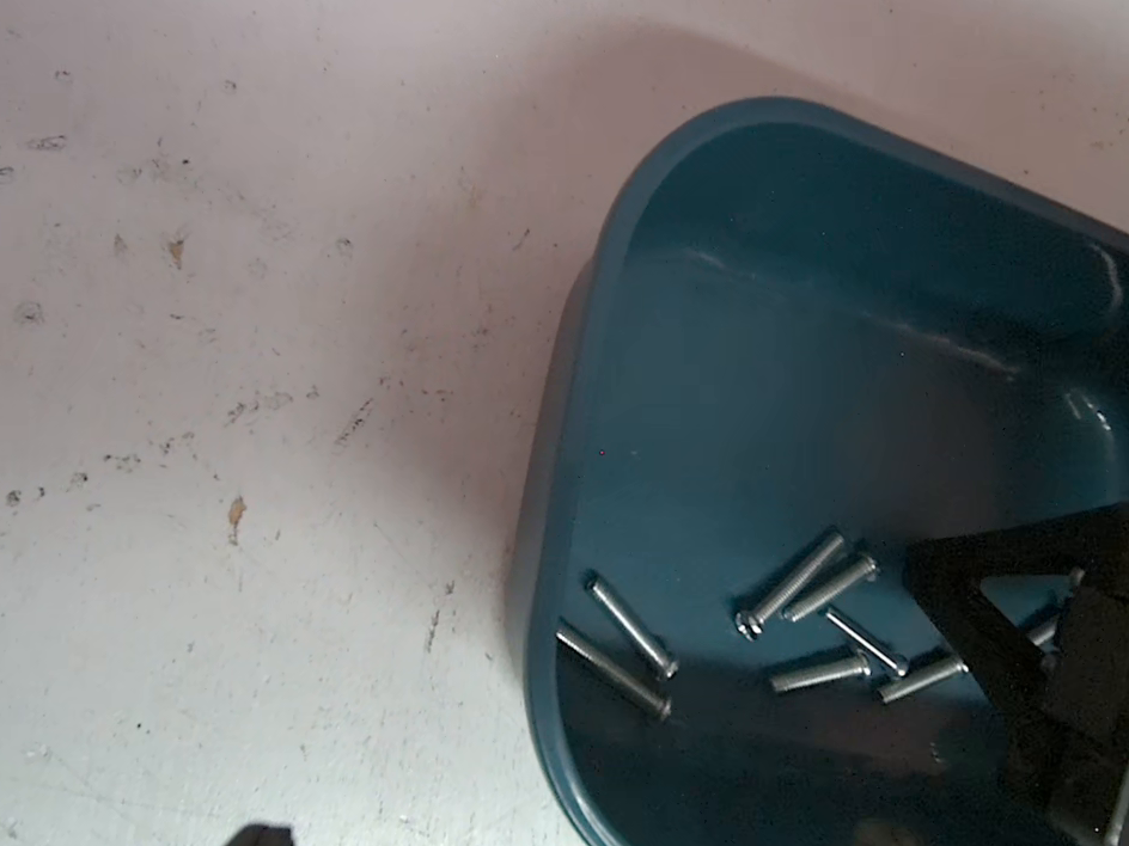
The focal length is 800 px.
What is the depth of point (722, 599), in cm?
23.8
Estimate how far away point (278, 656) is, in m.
0.200
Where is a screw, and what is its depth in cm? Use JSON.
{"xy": [752, 619], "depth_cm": 23.5}
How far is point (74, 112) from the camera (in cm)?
19.2
